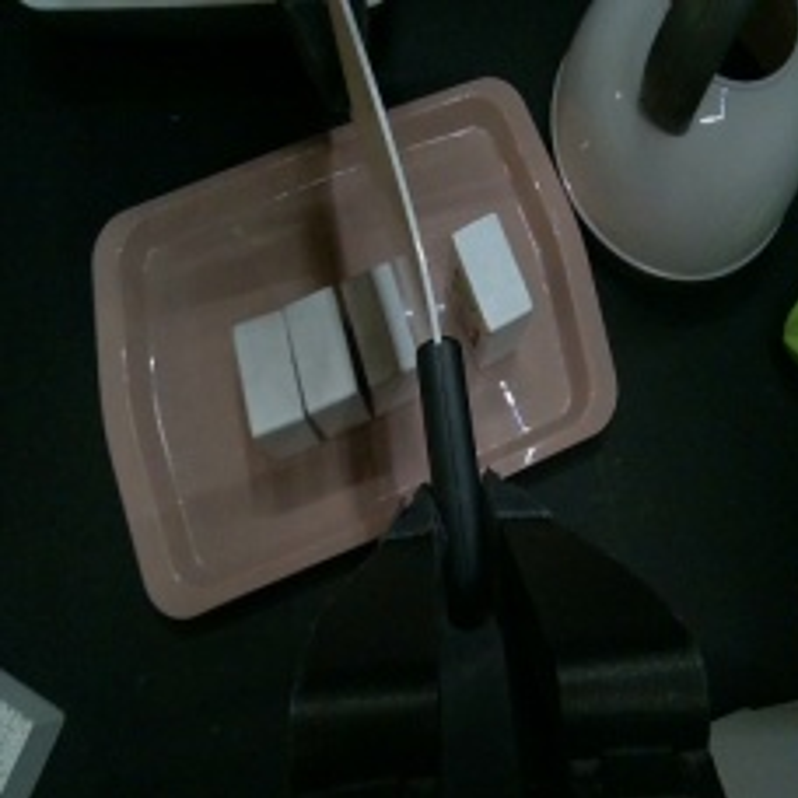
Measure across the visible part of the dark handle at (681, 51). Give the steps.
Actual size ≈ 2.4 cm
Endpoints: (656, 39), (716, 69)
Apparent size = √((716 − 656)² + (69 − 39)²) = 67 px
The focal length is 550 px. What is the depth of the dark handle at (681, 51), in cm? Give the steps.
Distance = focal length × actual size / apparent size = 550 × 2.4 / 67 = 19.7 cm
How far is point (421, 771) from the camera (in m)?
0.07
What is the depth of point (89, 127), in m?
0.29
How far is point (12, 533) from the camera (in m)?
0.25
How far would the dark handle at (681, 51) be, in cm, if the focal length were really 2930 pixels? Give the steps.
Distance = focal length × actual size / apparent size = 2930 × 2.4 / 67 = 105.0 cm
